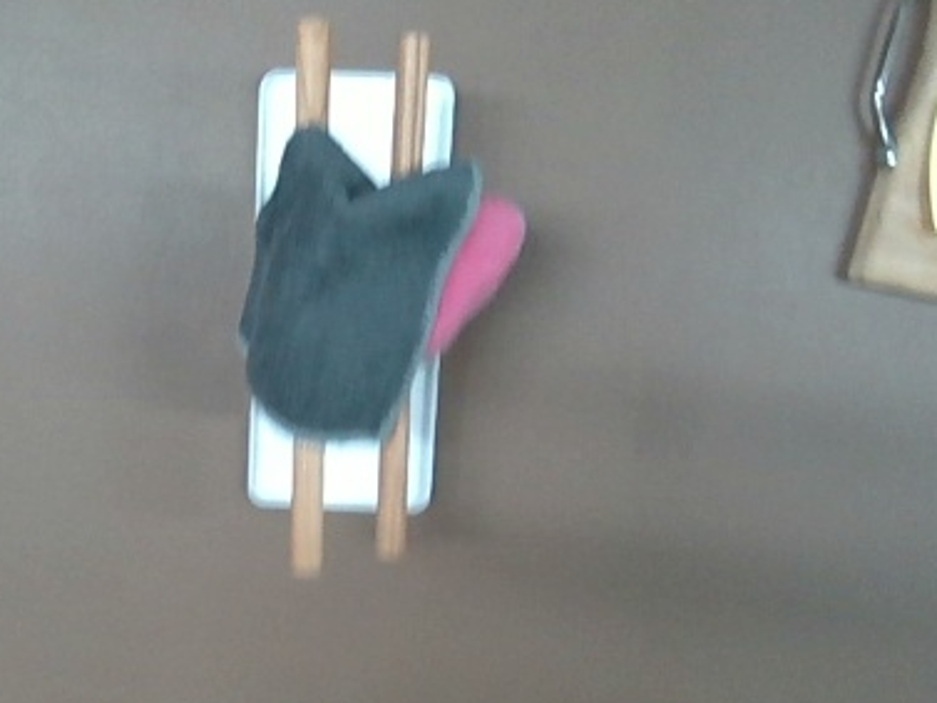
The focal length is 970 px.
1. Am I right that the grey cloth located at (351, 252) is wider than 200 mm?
no
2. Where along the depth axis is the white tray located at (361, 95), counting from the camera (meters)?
0.518 m
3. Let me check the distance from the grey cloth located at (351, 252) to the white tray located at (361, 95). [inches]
6.1 in
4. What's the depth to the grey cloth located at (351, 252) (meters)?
0.403 m
